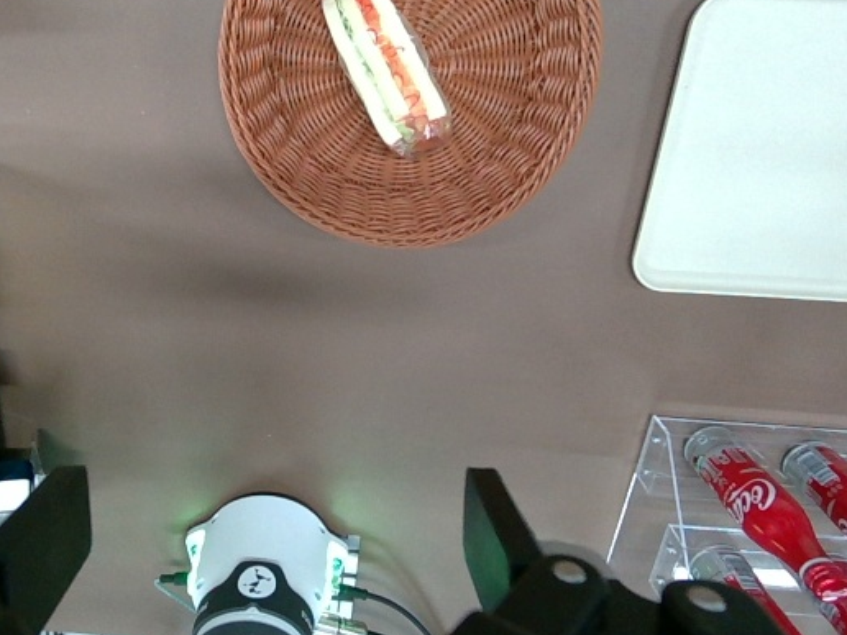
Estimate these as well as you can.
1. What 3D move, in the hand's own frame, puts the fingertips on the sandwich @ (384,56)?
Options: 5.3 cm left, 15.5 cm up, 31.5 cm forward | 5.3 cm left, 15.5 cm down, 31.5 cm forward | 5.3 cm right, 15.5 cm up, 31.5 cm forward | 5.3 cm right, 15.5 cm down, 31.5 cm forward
5.3 cm right, 15.5 cm up, 31.5 cm forward
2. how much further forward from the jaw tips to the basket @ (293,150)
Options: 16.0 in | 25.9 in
16.0 in
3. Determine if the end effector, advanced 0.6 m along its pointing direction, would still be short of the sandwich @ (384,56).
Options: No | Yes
No
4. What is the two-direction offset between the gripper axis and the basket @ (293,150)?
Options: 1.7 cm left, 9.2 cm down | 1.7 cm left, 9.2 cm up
1.7 cm left, 9.2 cm up
